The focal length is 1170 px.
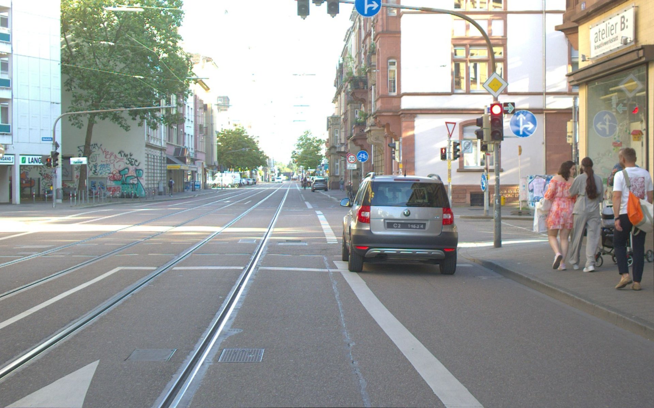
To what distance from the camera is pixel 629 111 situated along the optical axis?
23.2 m

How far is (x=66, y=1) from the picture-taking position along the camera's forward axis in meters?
78.0

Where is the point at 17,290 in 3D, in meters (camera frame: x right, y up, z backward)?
(-4.00, -1.17, -15.16)

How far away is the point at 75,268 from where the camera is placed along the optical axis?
62.4 feet

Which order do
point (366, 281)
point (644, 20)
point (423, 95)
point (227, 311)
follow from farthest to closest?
point (423, 95)
point (644, 20)
point (366, 281)
point (227, 311)

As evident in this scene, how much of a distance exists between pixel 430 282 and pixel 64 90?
6321 centimetres

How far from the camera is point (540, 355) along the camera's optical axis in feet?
33.7

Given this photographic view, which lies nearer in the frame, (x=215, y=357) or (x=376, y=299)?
(x=215, y=357)

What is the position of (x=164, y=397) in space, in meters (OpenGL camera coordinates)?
(-1.09, -1.33, -7.93)

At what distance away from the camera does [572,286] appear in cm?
1660

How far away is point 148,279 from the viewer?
56.0 ft

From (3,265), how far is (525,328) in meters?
10.4

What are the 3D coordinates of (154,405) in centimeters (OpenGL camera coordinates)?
(-110, -132, -756)

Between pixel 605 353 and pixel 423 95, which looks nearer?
pixel 605 353

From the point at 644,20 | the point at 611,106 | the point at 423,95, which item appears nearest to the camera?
the point at 644,20

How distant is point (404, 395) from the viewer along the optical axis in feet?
26.7

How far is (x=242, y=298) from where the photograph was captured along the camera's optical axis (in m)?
14.3

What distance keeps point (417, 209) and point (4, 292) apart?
6.78 metres

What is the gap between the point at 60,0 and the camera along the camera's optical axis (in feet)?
254

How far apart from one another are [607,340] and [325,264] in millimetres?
10237

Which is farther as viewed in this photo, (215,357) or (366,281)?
(366,281)

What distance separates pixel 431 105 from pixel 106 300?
45432 mm

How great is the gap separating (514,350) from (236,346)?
2514 millimetres
